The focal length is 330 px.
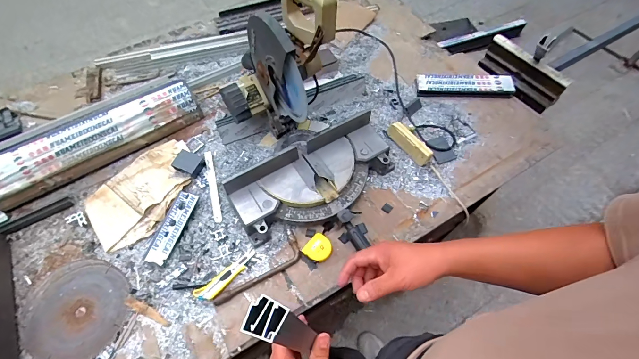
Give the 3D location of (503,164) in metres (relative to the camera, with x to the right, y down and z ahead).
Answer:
(0.592, -0.048, 1.047)

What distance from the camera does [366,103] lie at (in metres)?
1.145

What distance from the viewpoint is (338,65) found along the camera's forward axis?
120.5cm

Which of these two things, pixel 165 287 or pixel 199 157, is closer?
pixel 165 287

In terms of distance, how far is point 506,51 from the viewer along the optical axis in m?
1.264

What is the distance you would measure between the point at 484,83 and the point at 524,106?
0.768 ft

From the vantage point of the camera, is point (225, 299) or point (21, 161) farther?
point (21, 161)

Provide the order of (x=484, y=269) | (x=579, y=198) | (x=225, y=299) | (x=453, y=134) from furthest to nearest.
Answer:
(x=579, y=198) > (x=453, y=134) > (x=225, y=299) > (x=484, y=269)

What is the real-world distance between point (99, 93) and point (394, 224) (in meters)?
1.093

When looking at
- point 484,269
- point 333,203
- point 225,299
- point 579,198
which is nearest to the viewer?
point 484,269

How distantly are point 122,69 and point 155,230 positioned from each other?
663 mm

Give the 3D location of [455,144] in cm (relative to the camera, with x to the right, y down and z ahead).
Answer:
(44.7, -11.6, 107.1)

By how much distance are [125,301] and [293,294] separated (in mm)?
422

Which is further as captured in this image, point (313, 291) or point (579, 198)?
point (579, 198)

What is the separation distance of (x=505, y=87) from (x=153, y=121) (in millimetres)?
1213

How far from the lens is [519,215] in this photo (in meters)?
1.802

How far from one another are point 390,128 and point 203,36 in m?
0.838

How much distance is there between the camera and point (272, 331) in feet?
0.826

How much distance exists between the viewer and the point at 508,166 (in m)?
1.047

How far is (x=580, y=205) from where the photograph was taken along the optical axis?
1.833 metres

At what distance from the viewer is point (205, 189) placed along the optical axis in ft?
3.171

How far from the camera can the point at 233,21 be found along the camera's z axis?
130.4 centimetres

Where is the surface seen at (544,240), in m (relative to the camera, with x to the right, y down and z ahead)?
(0.323, 0.087, 0.466)
